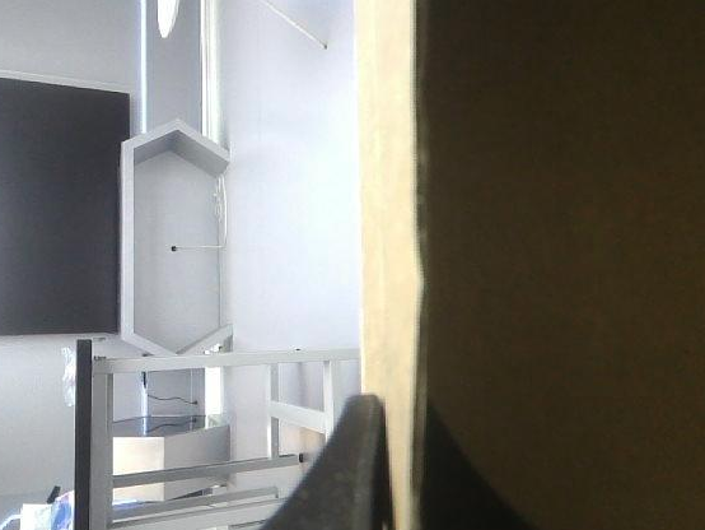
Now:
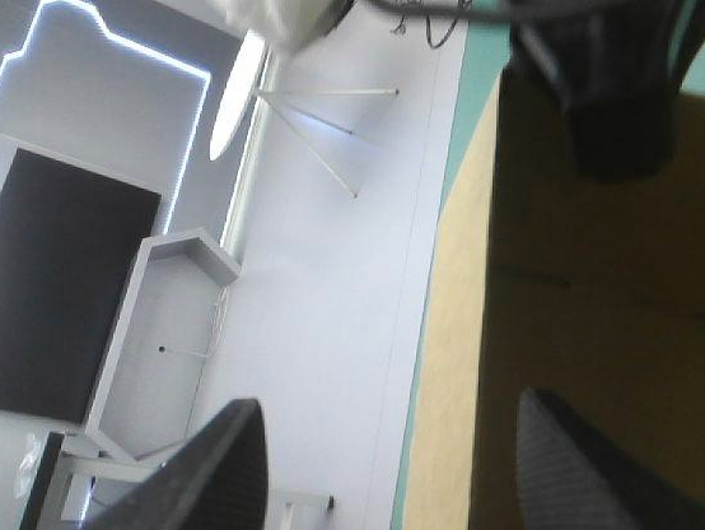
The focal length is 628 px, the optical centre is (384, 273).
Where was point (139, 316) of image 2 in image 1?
[142, 221]
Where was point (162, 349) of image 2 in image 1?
[174, 249]
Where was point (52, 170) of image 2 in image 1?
[10, 87]
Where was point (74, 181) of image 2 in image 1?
[35, 94]
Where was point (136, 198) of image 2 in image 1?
[104, 101]
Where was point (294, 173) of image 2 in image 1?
[258, 37]
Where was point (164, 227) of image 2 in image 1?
[142, 125]
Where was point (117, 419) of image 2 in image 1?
[150, 321]
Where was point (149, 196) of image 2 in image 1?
[117, 97]
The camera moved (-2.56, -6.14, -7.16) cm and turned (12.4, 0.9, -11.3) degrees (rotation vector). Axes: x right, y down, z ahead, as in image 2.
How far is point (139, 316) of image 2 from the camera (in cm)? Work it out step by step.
Same point in image 1: (142, 221)
Lens distortion: small
Corrected for the turn = (142, 221) rotated by (-12.4, -0.9, 11.3) degrees = (133, 309)
Parallax in y = 309 − 316 = -7 px, too small to triangulate
Depth by eye ≈ 509.5 cm
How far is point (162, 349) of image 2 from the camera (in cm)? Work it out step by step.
Same point in image 1: (174, 249)
Lens distortion: small
Corrected for the turn = (174, 249) rotated by (-12.4, -0.9, 11.3) degrees = (157, 343)
Parallax in y = 343 − 349 = -6 px, too small to triangulate
Depth by eye ≈ 515.5 cm
